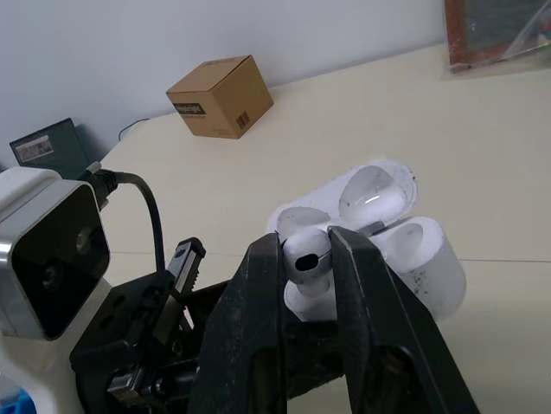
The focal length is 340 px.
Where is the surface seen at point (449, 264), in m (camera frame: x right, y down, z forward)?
(0.049, 0.016, 0.094)

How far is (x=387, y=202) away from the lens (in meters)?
0.115

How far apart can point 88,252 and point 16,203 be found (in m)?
0.030

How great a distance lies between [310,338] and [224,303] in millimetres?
41

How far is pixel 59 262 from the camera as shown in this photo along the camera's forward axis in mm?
111

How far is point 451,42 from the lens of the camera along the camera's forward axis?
0.466 metres

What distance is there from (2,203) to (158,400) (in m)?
0.080

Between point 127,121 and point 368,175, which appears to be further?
point 127,121

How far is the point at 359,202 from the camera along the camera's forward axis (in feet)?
0.395

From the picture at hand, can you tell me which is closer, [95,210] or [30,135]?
[95,210]

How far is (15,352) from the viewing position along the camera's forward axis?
4.25 inches

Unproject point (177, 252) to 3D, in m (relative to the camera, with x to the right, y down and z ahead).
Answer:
(-0.053, 0.024, 0.182)

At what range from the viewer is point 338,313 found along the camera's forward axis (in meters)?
0.080

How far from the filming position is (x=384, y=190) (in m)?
0.117

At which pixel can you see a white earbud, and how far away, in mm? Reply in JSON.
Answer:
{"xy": [308, 249], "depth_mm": 94}

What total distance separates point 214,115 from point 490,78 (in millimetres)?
413

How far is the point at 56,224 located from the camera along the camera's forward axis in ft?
0.357

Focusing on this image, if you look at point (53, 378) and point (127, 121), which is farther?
point (127, 121)
